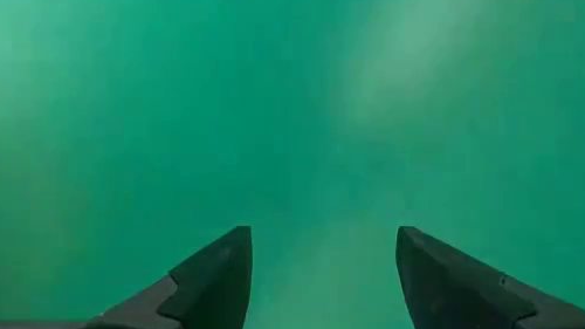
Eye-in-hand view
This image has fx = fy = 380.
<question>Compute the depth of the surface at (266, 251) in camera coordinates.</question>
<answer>0.226 m</answer>
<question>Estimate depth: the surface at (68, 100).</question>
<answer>0.226 m</answer>
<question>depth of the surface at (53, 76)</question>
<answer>0.226 m</answer>
